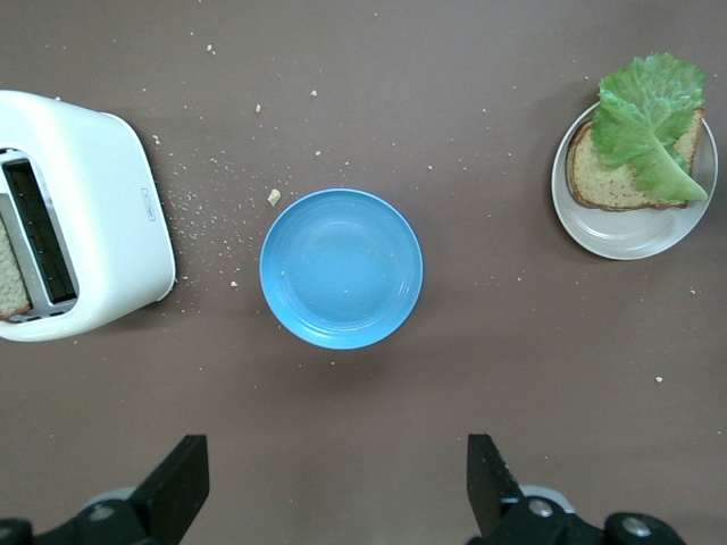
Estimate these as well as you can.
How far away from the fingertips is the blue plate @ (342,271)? 397 mm
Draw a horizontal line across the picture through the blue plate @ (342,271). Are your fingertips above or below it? below
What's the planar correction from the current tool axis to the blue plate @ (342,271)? left: 22 mm, up: 35 mm
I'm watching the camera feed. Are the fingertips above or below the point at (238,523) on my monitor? above
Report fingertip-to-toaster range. 355 mm
